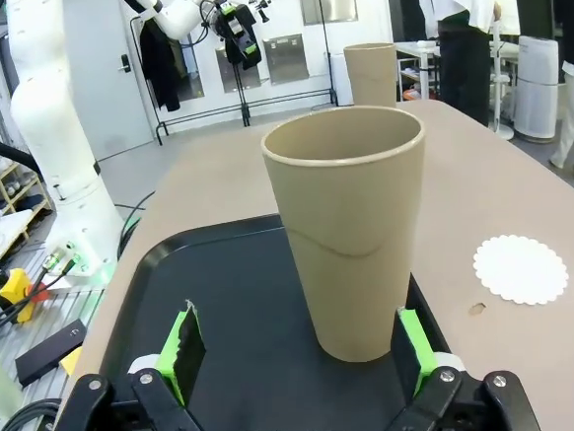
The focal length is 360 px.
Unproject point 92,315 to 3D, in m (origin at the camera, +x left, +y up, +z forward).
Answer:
(0.330, -0.167, 0.528)

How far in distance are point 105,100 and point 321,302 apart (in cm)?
417.3

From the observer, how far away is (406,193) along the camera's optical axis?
16.3 cm

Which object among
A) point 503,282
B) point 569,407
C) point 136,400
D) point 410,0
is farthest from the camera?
point 410,0

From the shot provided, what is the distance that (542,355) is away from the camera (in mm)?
199

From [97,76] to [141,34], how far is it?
0.743 m

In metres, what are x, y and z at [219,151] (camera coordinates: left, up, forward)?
(0.128, 0.121, 0.661)

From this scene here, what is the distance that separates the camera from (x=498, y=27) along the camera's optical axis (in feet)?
6.617

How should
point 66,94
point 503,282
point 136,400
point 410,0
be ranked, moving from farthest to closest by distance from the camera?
point 410,0 → point 66,94 → point 503,282 → point 136,400

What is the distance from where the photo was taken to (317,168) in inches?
5.81

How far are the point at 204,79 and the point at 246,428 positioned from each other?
12.603 ft

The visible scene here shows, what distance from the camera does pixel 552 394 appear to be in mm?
171

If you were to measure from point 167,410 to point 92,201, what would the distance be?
0.619 metres

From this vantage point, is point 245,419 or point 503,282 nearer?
point 245,419

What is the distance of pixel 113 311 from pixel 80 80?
410.1 cm

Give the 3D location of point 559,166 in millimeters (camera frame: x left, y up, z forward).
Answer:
(-1925, 354, 1998)

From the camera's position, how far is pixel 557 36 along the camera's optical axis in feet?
11.331

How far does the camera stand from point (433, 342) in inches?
8.87

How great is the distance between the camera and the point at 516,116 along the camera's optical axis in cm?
246.7

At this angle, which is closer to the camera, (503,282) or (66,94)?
(503,282)

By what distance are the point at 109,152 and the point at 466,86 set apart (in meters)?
3.762

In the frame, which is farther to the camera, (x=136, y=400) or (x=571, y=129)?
(x=571, y=129)

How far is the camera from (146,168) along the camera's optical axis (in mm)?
3187
